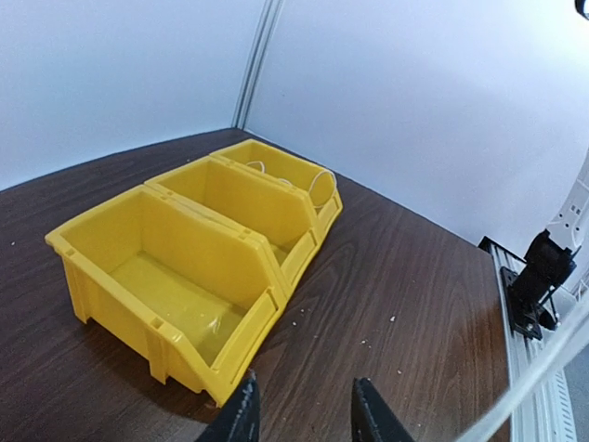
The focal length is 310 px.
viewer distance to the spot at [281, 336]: 282 millimeters
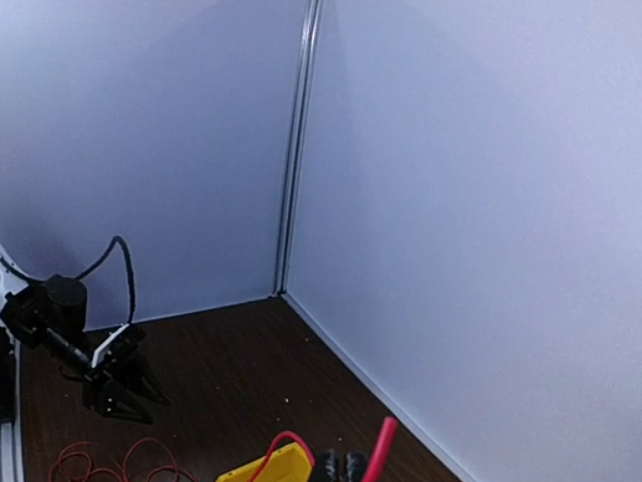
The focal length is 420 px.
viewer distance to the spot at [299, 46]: 955 millimeters
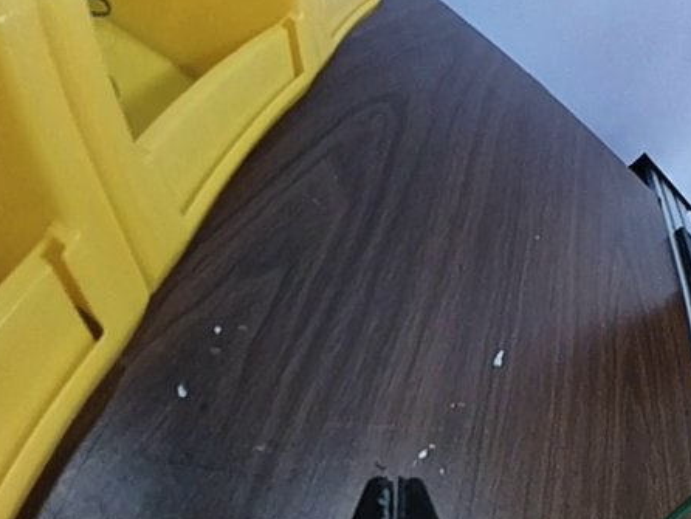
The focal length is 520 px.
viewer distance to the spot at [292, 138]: 209 millimeters
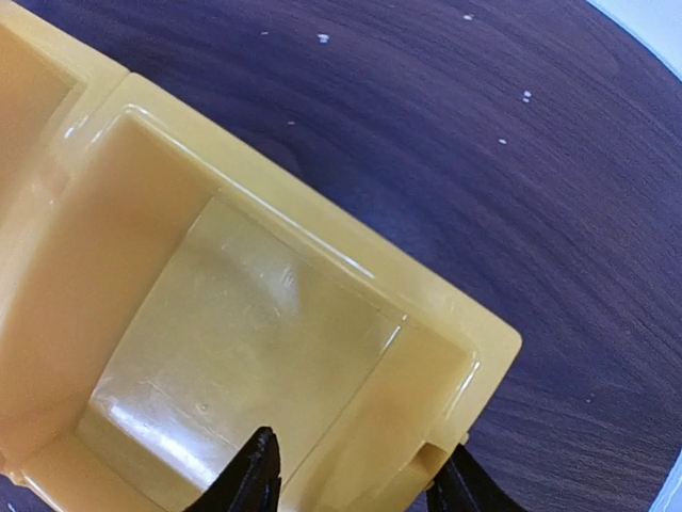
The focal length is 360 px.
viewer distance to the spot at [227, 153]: 74 millimeters
